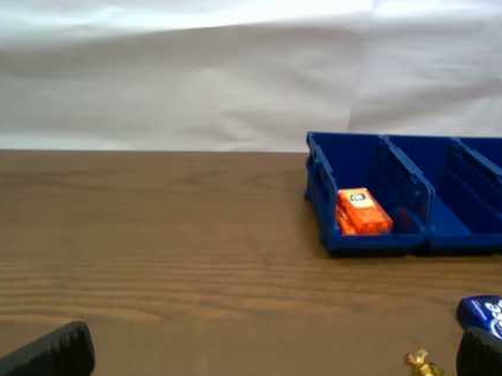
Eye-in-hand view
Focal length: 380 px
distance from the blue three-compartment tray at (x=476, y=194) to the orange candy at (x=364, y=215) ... 6 inches
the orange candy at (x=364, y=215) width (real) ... 2 inches
